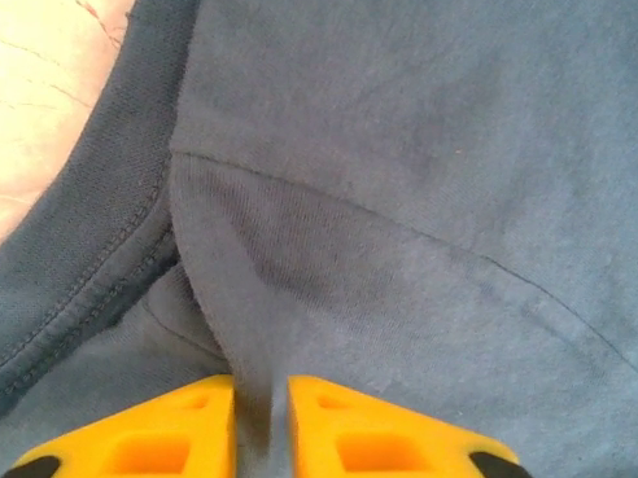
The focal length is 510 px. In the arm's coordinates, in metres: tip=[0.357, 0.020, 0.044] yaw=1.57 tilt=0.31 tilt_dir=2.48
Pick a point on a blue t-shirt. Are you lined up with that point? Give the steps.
Blue t-shirt: at (435, 157)
Spot straight below the gripper: (262, 402)
Offset right in the picture ~ 0.043 m
Offset up in the picture ~ 0.041 m
Picture right, in the arm's axes = (cos(yaw), sin(yaw)) = (cos(1.57), sin(1.57)) = (0.001, 1.000)
Picture up, in the arm's axes = (-sin(yaw), cos(yaw)) = (-1.000, 0.001)
Move = offset right * picture right + offset up * picture up = 0.043 * (0.001, 1.000) + 0.041 * (-1.000, 0.001) = (-0.041, 0.043) m
New position = tip + move = (0.357, 0.020) + (-0.041, 0.043) = (0.316, 0.063) m
Length of the move = sqrt((-0.041)**2 + 0.043**2) = 0.059 m
Lined up (within 0.02 m)? 0.059 >= 0.02, so no
